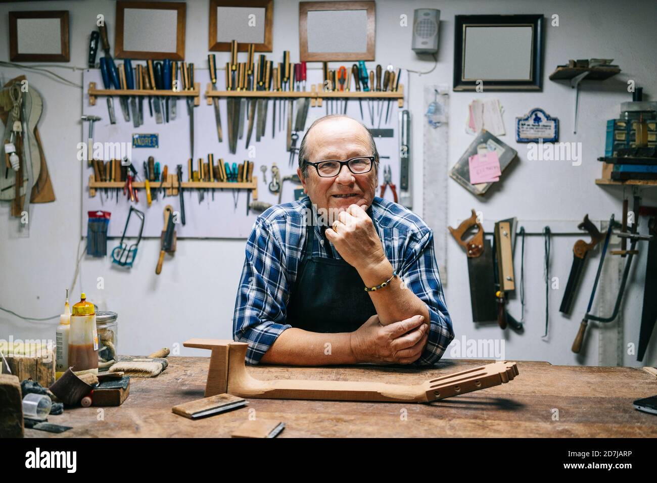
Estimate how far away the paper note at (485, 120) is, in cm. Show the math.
Edges: (465, 125), (504, 125)
Physical size across the line of sight ≈ 27.2 cm
Size in pixels = 504 - 465 = 39 px
Focal length ≈ 530 px
Distance from the camera = focal length * physical size / size in pixels = 530 * 27.2 / 39 = 369.6 cm
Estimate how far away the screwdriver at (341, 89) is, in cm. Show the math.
Edges: (345, 66), (343, 113)
Physical size across the line of sight ≈ 32.2 cm
Size in pixels = sqrt((345 - 343)^2 + (113 - 66)^2) = 47 px
Distance from the camera = focal length * physical size / size in pixels = 530 * 32.2 / 47 = 363.1 cm
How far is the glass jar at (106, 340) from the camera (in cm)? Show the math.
Edges: (106, 311), (108, 367)
Physical size across the line of sight ≈ 19.1 cm
Size in pixels = sqrt((108 - 106)^2 + (367 - 311)^2) = 56 px
Distance from the camera = focal length * physical size / size in pixels = 530 * 19.1 / 56 = 180.8 cm
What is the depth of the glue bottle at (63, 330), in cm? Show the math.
Edges: (66, 290), (62, 372)
Physical size across the line of sight ≈ 25.0 cm
Size in pixels = sqrt((66 - 62)^2 + (372 - 290)^2) = 82 px
Distance from the camera = focal length * physical size / size in pixels = 530 * 25.0 / 82 = 161.6 cm
